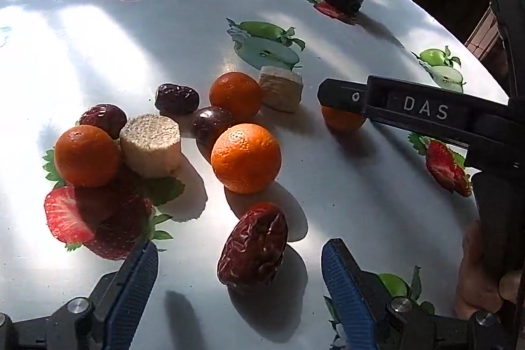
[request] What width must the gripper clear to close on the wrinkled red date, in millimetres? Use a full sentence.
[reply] The wrinkled red date measures 24 mm across.
